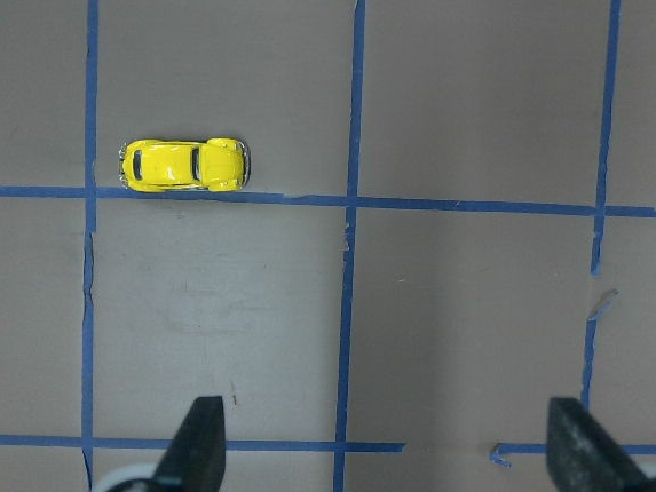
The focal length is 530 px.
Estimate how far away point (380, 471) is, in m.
0.521
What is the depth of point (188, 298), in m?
0.500
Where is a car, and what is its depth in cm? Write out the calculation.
Location: (152, 165)
Endpoints: (120, 164), (249, 164)
Size in the image = 249 - 120 = 129 px
Physical size ≈ 11.1 cm
Depth = focal length · physical size / size in the image = 530 · 11.1 / 129 = 45.6 cm
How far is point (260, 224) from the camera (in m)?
0.499
